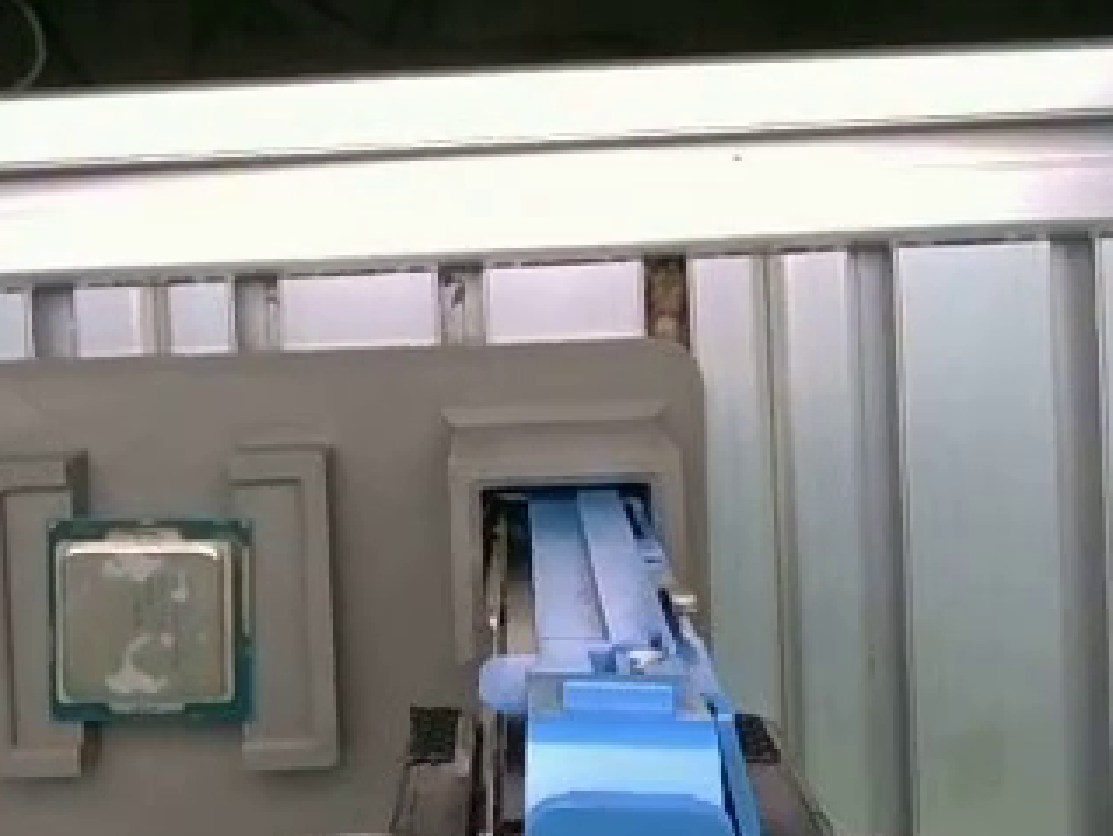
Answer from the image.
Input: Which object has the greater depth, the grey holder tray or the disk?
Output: The grey holder tray.
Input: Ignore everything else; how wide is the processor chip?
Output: 3.6 cm.
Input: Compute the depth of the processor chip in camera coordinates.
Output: 25.1 cm.
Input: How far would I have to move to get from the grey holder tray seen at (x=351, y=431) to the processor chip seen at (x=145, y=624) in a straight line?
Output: 5.1 cm.
